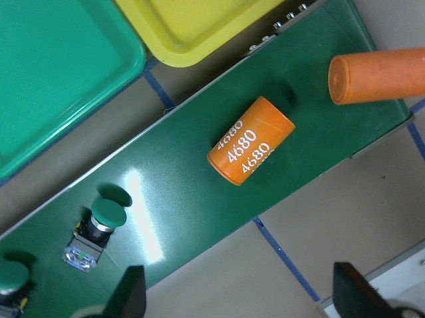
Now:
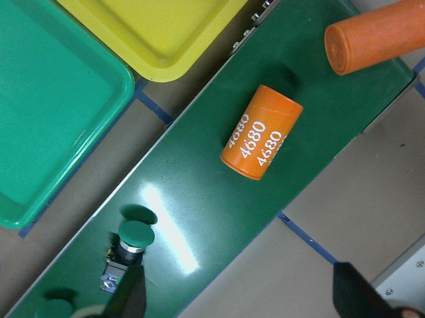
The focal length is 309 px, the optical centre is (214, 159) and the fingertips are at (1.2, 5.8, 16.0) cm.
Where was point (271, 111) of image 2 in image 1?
[265, 123]
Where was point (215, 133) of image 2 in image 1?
[207, 132]
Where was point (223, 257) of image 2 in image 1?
[189, 252]
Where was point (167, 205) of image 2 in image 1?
[145, 192]
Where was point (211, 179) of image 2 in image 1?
[193, 175]
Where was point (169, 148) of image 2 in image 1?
[159, 136]
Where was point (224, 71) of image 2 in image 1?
[229, 74]
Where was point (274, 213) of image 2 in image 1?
[248, 218]
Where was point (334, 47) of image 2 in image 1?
[336, 77]
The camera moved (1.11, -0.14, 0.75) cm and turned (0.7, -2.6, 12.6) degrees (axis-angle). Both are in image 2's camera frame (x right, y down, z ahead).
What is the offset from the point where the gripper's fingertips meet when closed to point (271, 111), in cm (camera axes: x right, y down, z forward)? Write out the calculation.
Same point in image 1: (265, 123)
Lens distortion: small
Without the rotation = (265, 123) rotated by (-0.7, 2.6, -12.6) degrees = (271, 115)
Disparity in y = 115 − 111 = 4 px, too small to triangulate
Depth by eye ≈ 27.5 cm
Right of the camera = (x − centre x) × depth / focal length = (271 − 214) × 27.5 / 309 = 5.1 cm
Down from the camera = (y − centre y) × depth / focal length = (111 − 159) × 27.5 / 309 = -4.3 cm
Offset = (right, down, depth) − fingertips = (5.1, -4.3, 27.5) − (1.2, 5.8, 16.0) = (3.9, -10.1, 11.5) cm
Between the fingers? no
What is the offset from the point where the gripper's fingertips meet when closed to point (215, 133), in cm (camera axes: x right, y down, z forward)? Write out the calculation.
Same point in image 1: (207, 132)
Lens distortion: small
Without the rotation = (207, 132) rotated by (-0.7, 2.6, -12.6) degrees = (216, 136)
Disparity in y = 136 − 133 = 3 px, too small to triangulate
Depth by eye ≈ 31.5 cm
Right of the camera = (x − centre x) × depth / focal length = (215 − 214) × 31.5 / 309 = 0.1 cm
Down from the camera = (y − centre y) × depth / focal length = (133 − 159) × 31.5 / 309 = -2.7 cm
Offset = (right, down, depth) − fingertips = (0.1, -2.7, 31.5) − (1.2, 5.8, 16.0) = (-1.1, -8.5, 15.5) cm
Between the fingers? no
